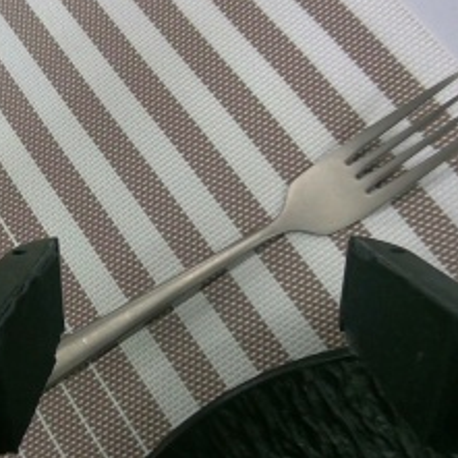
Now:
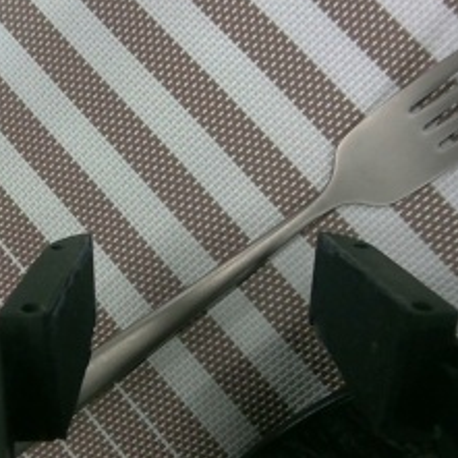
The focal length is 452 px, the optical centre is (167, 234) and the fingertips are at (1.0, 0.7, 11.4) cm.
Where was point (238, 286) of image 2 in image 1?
[200, 290]
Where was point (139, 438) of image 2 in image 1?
[104, 413]
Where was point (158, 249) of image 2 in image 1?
[139, 254]
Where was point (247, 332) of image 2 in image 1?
[205, 329]
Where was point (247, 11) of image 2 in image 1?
[229, 78]
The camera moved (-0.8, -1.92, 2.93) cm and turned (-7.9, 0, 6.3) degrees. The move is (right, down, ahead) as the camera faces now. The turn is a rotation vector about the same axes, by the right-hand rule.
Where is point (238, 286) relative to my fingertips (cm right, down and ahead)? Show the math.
Same point in image 1: (200, 290)
Lens distortion: small
With the camera's turn undone = (200, 290) rotated by (7.9, 0, -6.3) degrees = (202, 224)
Disparity in y = 224 - 286 = -62 px
Pixels from centre = 224 - 234 = -10 px
Depth = (focal length · move down - pixels from centre · move ahead) / disparity = (452 · (-1.92) - (-10) · 2.93) / (-62) = (-867.84 - (-29.3)) / (-62) = -838.54 / (-62) = 13.5 cm
Right of the camera = (x - centre x) · depth / focal length = (238 - 167) · 13.5 / 452 = 2.1 cm
Down from the camera = (y - centre y) · depth / focal length = (286 - 234) · 13.5 / 452 = 1.6 cm
From the fingertips = (right, down, depth) - fingertips = (2.1, 1.6, 13.5) - (1.0, 0.7, 11.4) = (1.1, 0.9, 2.1) cm
Would the fingertips close on that exact spot? no
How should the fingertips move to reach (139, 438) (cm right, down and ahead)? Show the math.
Same point in image 1: (104, 413)
Lens distortion: small
With the camera's turn undone = (104, 413) rotated by (7.9, 0, -6.3) degrees = (123, 350)
Disparity in y = 350 - 438 = -88 px
Pixels from centre = 350 - 234 = 116 px
Depth = (focal length · move down - pixels from centre · move ahead) / disparity = (452 · (-1.92) - 116 · 2.93) / (-88) = (-867.84 - 339.88) / (-88) = -1207.72 / (-88) = 13.7 cm
Right of the camera = (x - centre x) · depth / focal length = (139 - 167) · 13.7 / 452 = -0.8 cm
Down from the camera = (y - centre y) · depth / focal length = (438 - 234) · 13.7 / 452 = 6.2 cm
From the fingertips = (right, down, depth) - fingertips = (-0.8, 6.2, 13.7) - (1.0, 0.7, 11.4) = (-1.8, 5.5, 2.3) cm
Would the fingertips close on that exact spot? no
